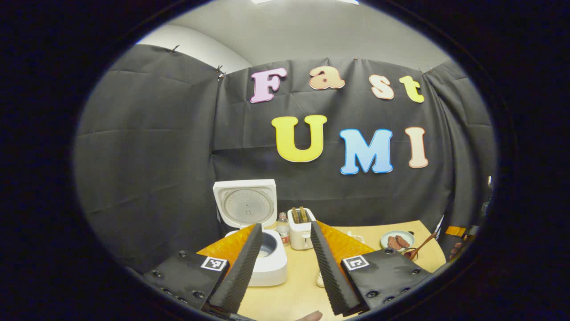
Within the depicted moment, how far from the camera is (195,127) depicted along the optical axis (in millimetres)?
913

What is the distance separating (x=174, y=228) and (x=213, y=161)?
71.2cm

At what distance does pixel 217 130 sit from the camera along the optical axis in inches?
43.35

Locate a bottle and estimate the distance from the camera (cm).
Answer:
(282,226), 65.5 cm

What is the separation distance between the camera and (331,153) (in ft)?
2.899

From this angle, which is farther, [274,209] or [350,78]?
[350,78]

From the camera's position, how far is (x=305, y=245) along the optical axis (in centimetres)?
59.3

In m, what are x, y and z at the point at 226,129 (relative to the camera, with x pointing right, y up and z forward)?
(-0.488, 0.319, 1.080)

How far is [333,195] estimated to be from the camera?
2.957 feet

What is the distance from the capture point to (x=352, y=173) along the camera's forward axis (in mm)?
854

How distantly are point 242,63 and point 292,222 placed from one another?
10.505 ft

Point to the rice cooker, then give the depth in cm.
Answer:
[267, 263], 33.9 cm

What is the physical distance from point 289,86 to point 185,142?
0.909 metres

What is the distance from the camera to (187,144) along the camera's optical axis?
84.9cm

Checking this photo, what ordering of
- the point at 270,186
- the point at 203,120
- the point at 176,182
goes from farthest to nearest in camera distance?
the point at 203,120 → the point at 176,182 → the point at 270,186

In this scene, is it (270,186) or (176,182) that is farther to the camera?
(176,182)

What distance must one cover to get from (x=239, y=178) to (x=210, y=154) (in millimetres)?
352

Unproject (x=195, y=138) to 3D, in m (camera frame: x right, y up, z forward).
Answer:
(-0.690, 0.213, 0.921)

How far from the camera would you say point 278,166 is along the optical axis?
980 millimetres
